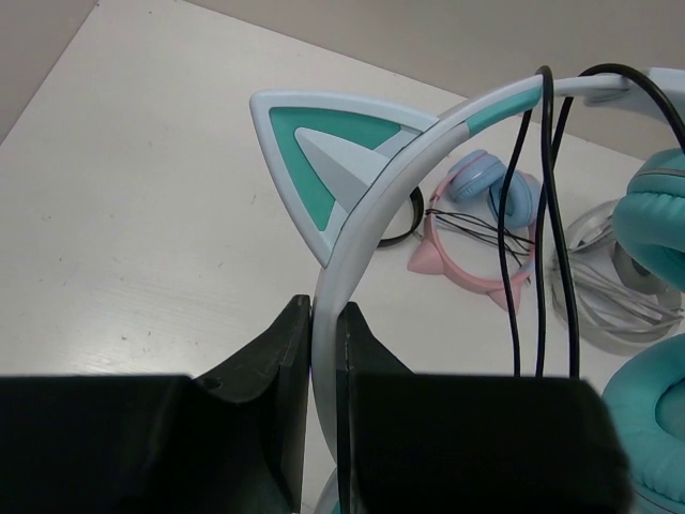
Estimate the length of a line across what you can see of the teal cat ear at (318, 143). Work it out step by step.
Physical span ≈ 4.0 cm
Opposite edges: (255, 95), (372, 185)
Span in the image = √((372 - 255)² + (185 - 95)²) = 148 px
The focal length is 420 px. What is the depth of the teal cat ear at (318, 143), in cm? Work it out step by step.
Distance = focal length × physical span / span in the image = 420 × 4.0 / 148 = 11.4 cm
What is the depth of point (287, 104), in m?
0.114
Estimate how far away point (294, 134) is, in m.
0.116
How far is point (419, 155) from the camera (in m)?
0.117
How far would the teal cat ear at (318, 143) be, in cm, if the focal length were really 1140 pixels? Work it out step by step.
Distance = focal length × physical span / span in the image = 1140 × 4.0 / 148 = 30.8 cm
